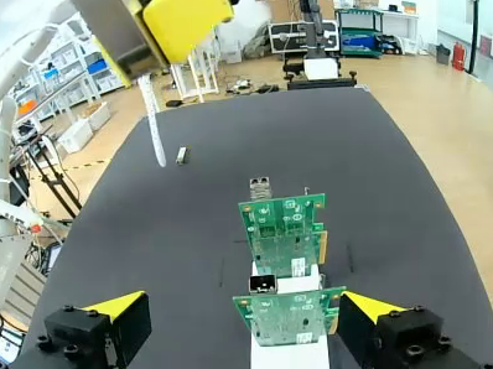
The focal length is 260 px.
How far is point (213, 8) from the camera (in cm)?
7.1
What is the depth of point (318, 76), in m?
2.21
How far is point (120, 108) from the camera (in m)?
3.18
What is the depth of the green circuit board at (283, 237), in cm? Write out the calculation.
Physical span ~ 6.8 cm
Opposite edges: (248, 241), (326, 233)
Apparent span = sqrt((326 - 248)**2 + (241 - 233)**2) = 78 px
Depth = focal length * physical span / apparent span = 260 * 6.8 / 78 = 22.7 cm
